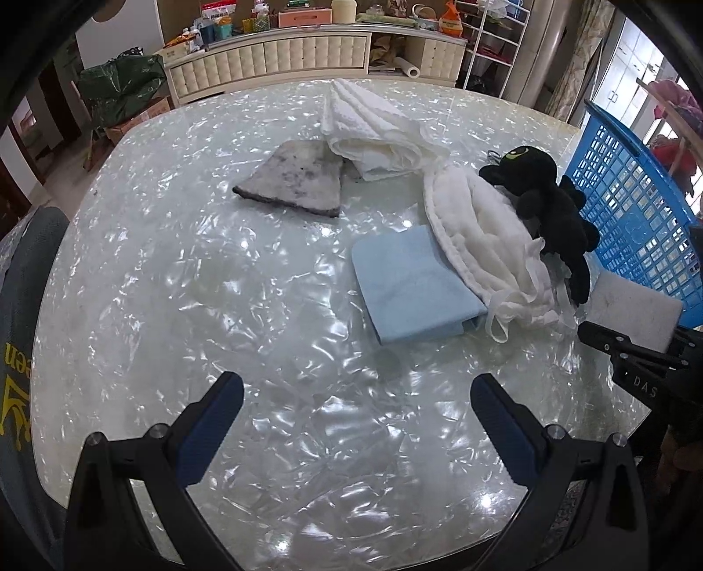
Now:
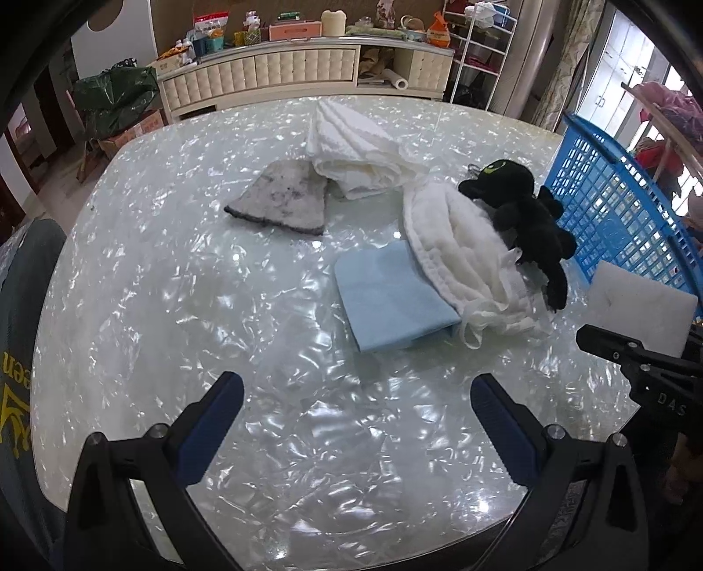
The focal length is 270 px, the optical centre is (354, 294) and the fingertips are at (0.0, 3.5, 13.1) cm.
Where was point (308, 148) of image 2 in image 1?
[323, 127]
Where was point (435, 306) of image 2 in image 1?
[459, 295]
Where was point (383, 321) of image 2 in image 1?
[405, 311]
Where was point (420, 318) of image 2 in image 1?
[445, 308]
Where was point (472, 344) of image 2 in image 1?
[498, 337]
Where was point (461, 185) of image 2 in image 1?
[482, 170]
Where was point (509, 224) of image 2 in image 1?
[533, 212]
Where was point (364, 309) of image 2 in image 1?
[383, 297]
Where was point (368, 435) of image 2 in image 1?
[386, 434]
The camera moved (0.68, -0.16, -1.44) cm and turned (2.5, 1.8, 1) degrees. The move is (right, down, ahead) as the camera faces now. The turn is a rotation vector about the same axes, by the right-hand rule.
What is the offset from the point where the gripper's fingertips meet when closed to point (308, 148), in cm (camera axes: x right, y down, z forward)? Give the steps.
Match in image 1: (323, 127)
Lens distortion: too large to triangulate
Depth ≈ 22.1 cm
Right of the camera ≈ -4.3 cm
Down from the camera ≈ -13.5 cm
From the fingertips = (right, down, depth) - fingertips = (-4.3, -13.5, 22.1) - (0.0, 3.5, 13.1) = (-4.3, -17.0, 9.0) cm
Between the fingers? no
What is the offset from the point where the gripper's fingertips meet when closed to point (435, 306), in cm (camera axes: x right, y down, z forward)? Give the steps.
Match in image 1: (459, 295)
Lens distortion: too large to triangulate
Depth ≈ 18.0 cm
Right of the camera = (x - centre x) × depth / focal length = (435 - 354) × 18.0 / 270 = 5.4 cm
Down from the camera = (y - centre y) × depth / focal length = (306 - 294) × 18.0 / 270 = 0.8 cm
From the fingertips = (right, down, depth) - fingertips = (5.4, 0.8, 18.0) - (0.0, 3.5, 13.1) = (5.4, -2.7, 4.9) cm
Between the fingers? no
